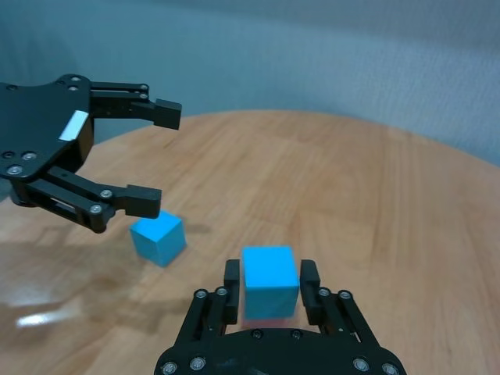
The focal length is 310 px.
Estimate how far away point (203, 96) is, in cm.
67.9
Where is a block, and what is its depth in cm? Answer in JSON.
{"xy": [158, 237], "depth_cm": 23.4}
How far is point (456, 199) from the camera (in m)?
0.324
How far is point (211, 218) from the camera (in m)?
0.296
